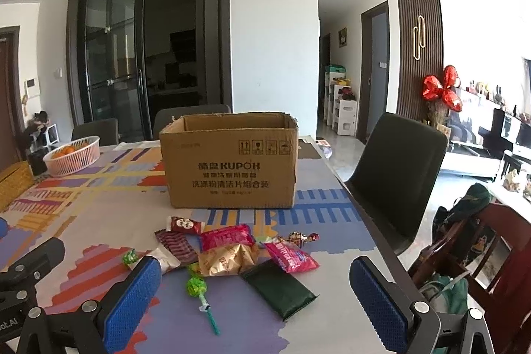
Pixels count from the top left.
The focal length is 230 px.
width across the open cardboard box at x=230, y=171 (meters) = 0.231
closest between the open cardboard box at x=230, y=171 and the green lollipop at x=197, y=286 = green lollipop
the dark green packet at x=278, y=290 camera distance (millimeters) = 252
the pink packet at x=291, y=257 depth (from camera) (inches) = 10.7
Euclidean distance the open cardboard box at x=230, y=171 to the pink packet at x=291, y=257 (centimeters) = 18.2
